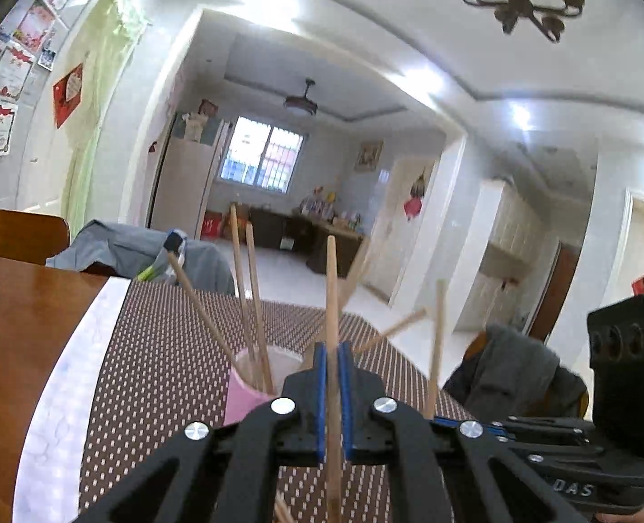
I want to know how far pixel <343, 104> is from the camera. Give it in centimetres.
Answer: 374.7 cm
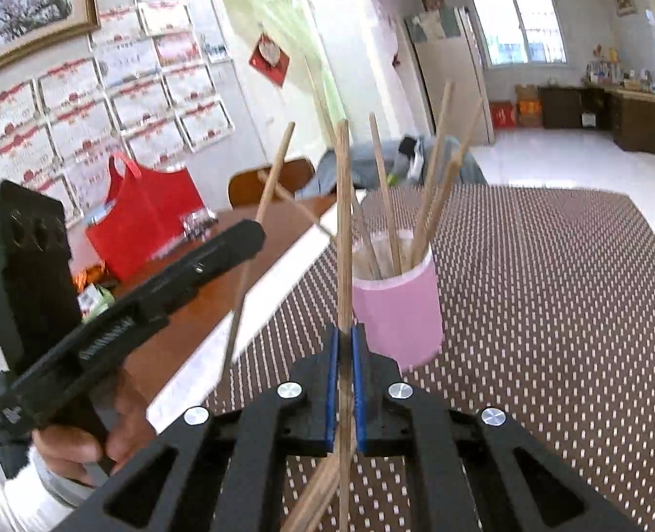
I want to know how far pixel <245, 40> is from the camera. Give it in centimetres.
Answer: 137.6 cm
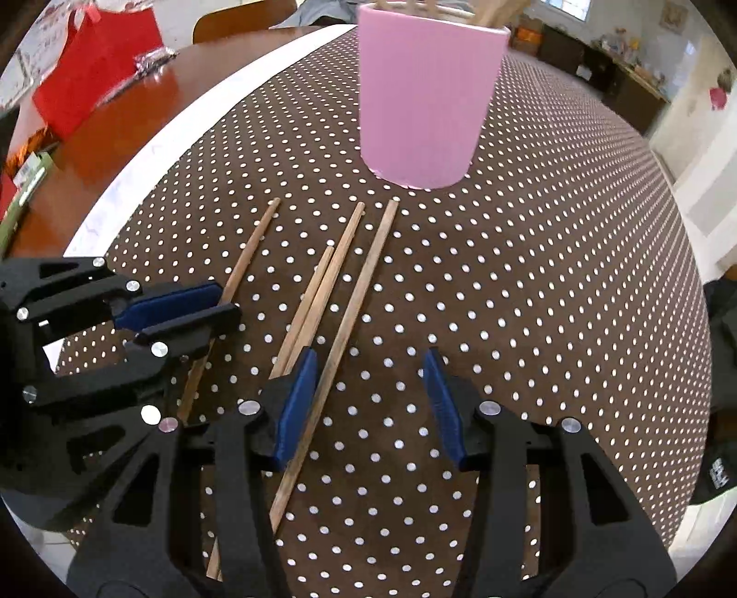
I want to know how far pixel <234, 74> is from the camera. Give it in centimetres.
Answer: 26.0 cm
